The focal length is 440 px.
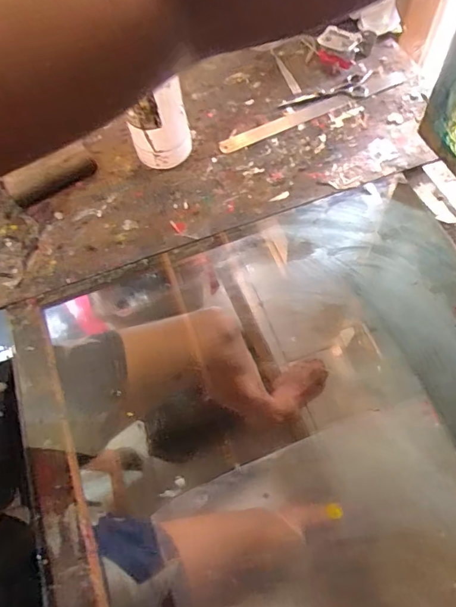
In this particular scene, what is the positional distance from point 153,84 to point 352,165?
1.597 feet

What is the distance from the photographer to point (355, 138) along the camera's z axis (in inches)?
26.17

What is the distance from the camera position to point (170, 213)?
2.045 ft

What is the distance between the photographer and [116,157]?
69.1cm

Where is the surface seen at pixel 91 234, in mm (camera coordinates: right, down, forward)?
(-190, -96, 619)

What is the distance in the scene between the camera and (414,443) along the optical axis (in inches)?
18.09

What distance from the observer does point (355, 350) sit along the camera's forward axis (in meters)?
0.509

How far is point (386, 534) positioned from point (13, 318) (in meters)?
0.493

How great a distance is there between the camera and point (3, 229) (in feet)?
2.072

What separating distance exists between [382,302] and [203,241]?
0.810 ft

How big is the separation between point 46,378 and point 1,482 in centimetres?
12.0

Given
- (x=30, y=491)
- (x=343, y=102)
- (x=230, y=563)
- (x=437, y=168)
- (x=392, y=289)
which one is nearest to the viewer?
(x=230, y=563)

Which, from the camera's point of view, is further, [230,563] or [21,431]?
[21,431]

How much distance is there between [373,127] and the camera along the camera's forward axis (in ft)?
2.207

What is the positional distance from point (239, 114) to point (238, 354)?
1.267 feet

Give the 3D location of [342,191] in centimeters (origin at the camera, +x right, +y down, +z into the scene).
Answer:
(16.4, -15.9, 62.4)

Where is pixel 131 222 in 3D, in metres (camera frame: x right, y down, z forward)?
(-0.136, -0.115, 0.625)

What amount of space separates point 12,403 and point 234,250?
1.088ft

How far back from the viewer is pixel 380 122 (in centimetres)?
67.6

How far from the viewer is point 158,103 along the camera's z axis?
0.568 meters

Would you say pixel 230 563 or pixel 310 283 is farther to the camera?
pixel 310 283

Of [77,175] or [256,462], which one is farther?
[77,175]

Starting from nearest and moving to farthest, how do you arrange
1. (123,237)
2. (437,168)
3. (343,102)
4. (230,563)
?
(230,563)
(123,237)
(343,102)
(437,168)
